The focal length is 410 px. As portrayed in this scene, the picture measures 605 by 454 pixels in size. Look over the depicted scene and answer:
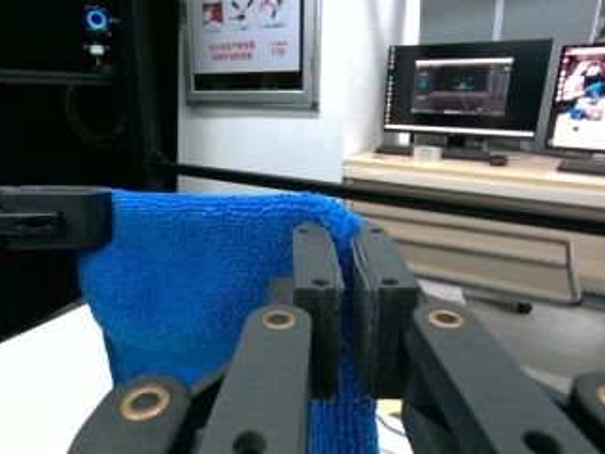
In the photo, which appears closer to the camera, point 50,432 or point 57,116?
point 50,432

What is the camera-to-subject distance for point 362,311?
0.276ft

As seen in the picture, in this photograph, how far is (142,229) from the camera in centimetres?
17.1

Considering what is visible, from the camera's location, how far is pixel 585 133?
144.9 centimetres

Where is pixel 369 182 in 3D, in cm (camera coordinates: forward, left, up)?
(149.4, -24.3, 16.1)

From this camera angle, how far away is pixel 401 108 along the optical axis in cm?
180.2

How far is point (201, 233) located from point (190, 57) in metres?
1.780

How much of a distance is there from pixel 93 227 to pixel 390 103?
1798mm

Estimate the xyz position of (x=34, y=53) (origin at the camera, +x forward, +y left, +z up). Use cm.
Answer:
(132.3, 87.2, 56.5)

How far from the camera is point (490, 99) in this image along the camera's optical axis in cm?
161.4

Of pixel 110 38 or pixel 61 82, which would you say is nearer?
pixel 61 82

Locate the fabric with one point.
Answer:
(203,275)

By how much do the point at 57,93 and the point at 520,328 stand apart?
2.060m

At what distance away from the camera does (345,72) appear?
142.8cm

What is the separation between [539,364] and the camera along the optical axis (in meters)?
1.560

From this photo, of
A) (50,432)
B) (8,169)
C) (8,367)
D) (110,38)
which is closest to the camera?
(50,432)

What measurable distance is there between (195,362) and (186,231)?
0.167ft

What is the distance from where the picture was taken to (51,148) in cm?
143.8
